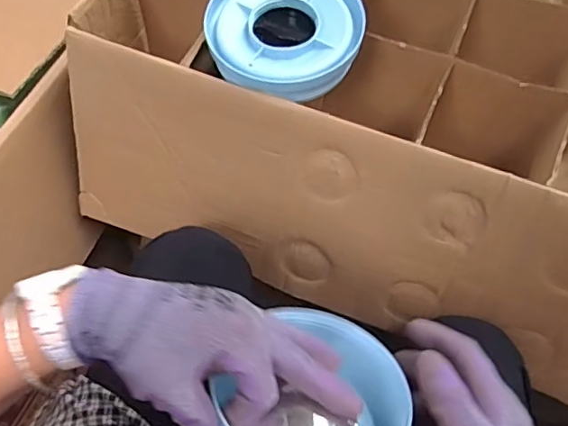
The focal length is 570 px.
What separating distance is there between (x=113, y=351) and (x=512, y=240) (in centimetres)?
34.2

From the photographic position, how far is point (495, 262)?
0.512 metres

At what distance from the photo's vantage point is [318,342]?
0.412m

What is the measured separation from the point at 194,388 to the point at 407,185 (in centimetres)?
26.2

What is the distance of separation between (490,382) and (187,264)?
280 millimetres

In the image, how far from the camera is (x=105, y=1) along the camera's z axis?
0.572 meters

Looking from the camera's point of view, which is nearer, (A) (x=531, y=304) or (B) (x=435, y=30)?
(A) (x=531, y=304)

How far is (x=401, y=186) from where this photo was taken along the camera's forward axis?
497 mm

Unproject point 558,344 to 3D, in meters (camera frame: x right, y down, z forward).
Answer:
(0.257, 0.125, 0.544)

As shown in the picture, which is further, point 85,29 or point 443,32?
point 443,32

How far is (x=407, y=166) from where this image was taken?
1.589 ft

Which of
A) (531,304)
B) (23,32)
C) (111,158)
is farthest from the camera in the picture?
(23,32)

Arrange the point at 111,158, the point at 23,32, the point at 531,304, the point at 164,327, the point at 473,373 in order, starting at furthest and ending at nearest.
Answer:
1. the point at 23,32
2. the point at 111,158
3. the point at 531,304
4. the point at 473,373
5. the point at 164,327

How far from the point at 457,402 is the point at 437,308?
225mm

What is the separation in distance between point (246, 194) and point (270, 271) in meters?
0.107

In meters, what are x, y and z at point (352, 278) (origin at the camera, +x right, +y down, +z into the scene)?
(0.069, 0.068, 0.585)

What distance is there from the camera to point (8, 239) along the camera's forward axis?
58.4 cm

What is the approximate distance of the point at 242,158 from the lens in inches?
21.44

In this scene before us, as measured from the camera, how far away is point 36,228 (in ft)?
2.025

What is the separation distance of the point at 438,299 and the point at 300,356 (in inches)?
9.71

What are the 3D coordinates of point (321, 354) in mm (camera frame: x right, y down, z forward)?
(27, 103, 410)

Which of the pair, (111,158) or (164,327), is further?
(111,158)

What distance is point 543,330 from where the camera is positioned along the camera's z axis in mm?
544
